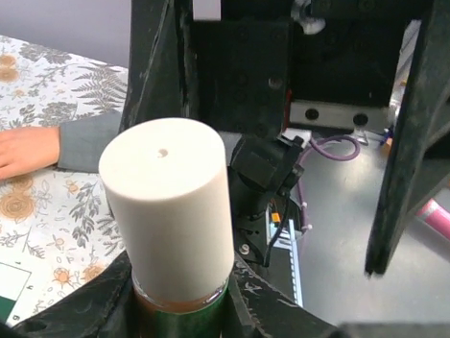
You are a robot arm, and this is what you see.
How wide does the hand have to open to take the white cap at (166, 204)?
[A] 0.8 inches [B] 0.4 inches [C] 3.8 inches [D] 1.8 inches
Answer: [A] 0.8 inches
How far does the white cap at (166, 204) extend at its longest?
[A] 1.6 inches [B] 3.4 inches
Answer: [A] 1.6 inches
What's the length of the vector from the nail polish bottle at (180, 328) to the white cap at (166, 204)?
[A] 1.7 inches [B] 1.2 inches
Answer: [A] 1.7 inches
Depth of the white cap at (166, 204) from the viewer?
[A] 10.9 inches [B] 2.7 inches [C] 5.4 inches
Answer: [B] 2.7 inches
